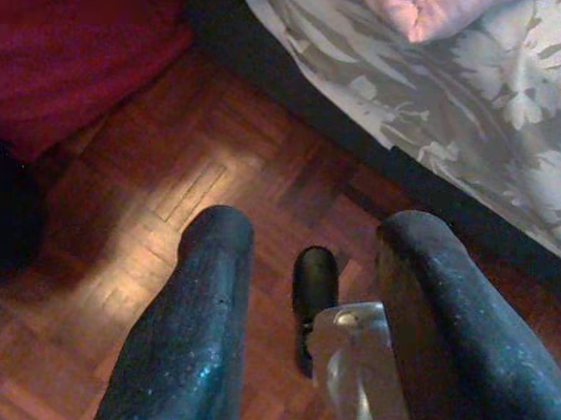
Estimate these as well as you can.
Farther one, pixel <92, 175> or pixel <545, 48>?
pixel <92, 175>
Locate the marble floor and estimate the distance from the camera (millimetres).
not visible
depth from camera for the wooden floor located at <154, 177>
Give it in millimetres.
675
